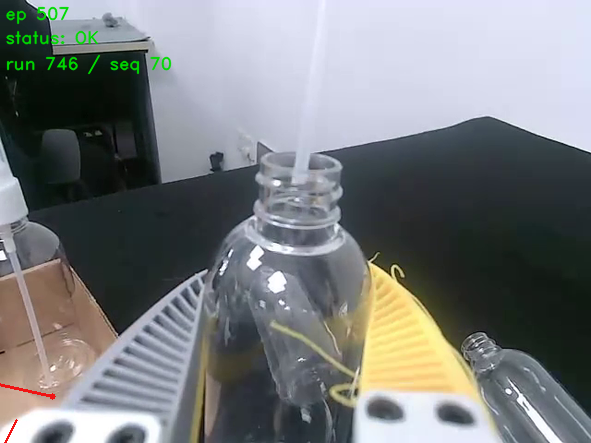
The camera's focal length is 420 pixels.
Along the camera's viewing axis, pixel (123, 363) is 0.088 meters out.
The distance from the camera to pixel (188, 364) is 0.090 meters.
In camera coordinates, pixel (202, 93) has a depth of 1.534 meters.
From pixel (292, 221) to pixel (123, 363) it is 0.047 meters.
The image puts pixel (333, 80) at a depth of 0.978 meters.
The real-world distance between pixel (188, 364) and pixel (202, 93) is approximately 1.547 meters.
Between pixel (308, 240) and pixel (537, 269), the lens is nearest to pixel (308, 240).
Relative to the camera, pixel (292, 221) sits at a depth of 0.097 meters.
